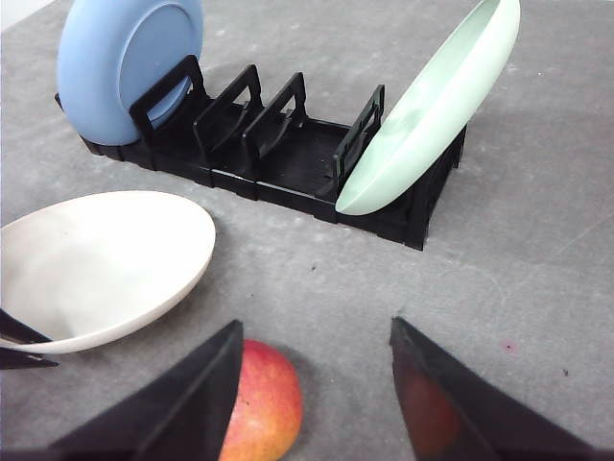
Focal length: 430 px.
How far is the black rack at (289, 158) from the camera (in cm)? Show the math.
Actual span ≈ 12.3 cm
Edges: (257, 199), (294, 75)
Span in the image = √((294 − 257)² + (199 − 75)²) = 129 px
Depth = focal length × actual span / span in the image = 430 × 12.3 / 129 = 41.0 cm
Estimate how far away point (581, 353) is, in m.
0.294
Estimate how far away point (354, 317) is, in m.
0.334
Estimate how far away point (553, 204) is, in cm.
37.5
